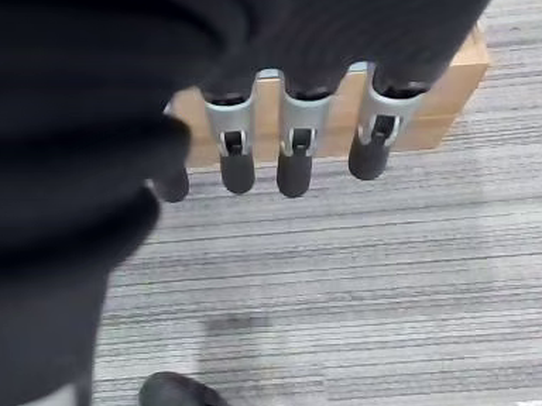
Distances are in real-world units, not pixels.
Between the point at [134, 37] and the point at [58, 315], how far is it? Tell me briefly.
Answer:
I get 42 mm.
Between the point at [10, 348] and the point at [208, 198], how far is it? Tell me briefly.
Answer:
I get 557 mm.
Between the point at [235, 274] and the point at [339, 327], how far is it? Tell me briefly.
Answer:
I get 147 mm.
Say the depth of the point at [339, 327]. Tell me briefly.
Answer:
It's about 564 mm away.
